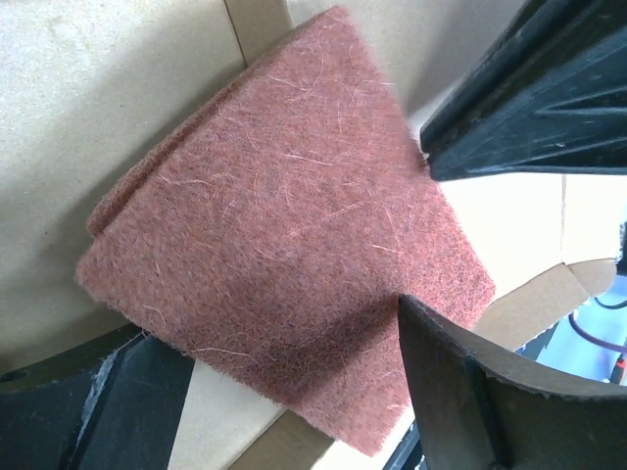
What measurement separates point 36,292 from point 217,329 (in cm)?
5.9

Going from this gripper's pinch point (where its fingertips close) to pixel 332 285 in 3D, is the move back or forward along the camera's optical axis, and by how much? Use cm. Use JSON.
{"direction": "back", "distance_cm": 1.8}

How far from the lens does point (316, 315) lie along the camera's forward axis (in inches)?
5.09

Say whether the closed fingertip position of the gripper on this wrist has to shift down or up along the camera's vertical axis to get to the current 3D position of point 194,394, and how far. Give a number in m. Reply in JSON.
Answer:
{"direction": "down", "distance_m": 0.040}

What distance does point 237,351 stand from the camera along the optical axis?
4.58 inches

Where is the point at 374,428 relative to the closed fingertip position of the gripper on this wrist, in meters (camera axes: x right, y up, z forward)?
(0.031, -0.054, 0.009)

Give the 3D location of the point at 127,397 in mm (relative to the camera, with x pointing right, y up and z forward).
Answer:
(-45, -37, 89)

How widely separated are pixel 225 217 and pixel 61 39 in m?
0.07

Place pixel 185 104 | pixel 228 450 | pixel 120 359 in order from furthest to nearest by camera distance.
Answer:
pixel 228 450 > pixel 185 104 > pixel 120 359

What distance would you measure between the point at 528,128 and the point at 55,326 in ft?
0.53

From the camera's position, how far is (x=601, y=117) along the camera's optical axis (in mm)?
113

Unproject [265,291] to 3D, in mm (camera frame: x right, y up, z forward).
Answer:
(-16, -16, 117)

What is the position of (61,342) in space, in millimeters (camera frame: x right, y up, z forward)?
(-84, -34, 123)

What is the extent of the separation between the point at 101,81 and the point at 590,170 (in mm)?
157

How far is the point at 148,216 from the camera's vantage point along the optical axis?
95 mm

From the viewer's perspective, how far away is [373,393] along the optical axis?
0.15m

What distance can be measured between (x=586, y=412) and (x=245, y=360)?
0.09m

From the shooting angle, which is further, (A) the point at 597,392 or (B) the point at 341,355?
(B) the point at 341,355

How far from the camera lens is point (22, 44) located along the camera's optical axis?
0.10 meters

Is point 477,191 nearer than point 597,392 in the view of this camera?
No

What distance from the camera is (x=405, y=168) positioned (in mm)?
136

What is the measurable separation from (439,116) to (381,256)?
5.2cm

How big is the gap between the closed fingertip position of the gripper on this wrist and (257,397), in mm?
63

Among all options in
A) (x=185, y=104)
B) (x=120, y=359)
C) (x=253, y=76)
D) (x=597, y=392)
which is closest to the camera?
(x=597, y=392)

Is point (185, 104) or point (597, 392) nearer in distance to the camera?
point (597, 392)

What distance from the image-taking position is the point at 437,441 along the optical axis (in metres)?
0.10

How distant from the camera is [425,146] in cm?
13.3
